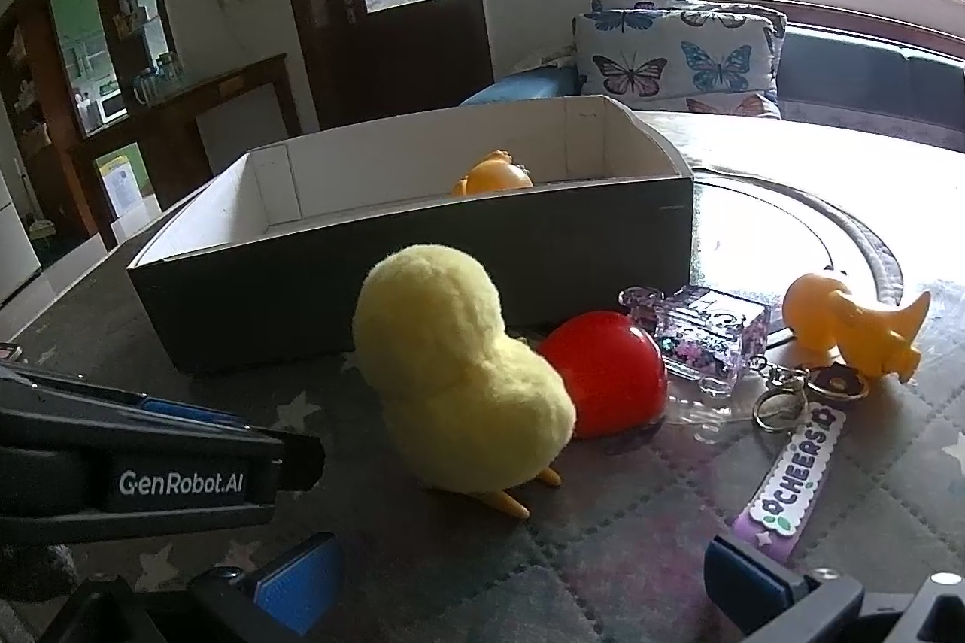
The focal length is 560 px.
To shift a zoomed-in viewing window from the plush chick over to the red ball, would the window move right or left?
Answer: right
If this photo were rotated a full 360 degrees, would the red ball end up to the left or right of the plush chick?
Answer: right
